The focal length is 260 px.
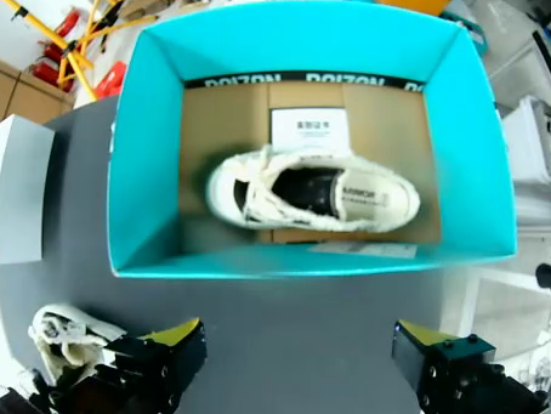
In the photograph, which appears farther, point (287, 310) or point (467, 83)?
point (287, 310)

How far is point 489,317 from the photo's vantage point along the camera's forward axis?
0.303 m

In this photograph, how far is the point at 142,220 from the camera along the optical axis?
26.4 centimetres

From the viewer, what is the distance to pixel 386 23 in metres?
0.229

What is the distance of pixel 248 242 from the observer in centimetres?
34.5

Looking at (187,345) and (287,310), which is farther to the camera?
(287,310)

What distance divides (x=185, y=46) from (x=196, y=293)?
13.55 inches

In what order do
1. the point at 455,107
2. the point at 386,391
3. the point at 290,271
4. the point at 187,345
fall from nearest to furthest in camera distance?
the point at 187,345 < the point at 290,271 < the point at 455,107 < the point at 386,391

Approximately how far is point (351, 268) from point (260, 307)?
0.195 m

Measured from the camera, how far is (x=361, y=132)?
0.347 metres

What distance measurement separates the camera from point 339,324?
32.7 cm

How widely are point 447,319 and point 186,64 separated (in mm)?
553

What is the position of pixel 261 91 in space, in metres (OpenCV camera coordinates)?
(-0.024, -0.176, 0.365)

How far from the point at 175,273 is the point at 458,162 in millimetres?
352

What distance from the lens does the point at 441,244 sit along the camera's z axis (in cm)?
29.8

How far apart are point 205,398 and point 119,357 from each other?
1.272 feet

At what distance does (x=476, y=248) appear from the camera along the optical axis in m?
0.240

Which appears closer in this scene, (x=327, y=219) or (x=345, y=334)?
(x=327, y=219)

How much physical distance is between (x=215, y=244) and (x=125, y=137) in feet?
0.613

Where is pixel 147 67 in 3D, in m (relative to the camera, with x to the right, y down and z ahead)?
(-0.162, -0.177, 0.258)

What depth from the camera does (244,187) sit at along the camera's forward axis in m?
0.293

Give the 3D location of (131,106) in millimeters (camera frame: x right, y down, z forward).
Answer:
(-161, -116, 239)

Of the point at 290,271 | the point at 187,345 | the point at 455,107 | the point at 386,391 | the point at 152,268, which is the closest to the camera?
the point at 187,345
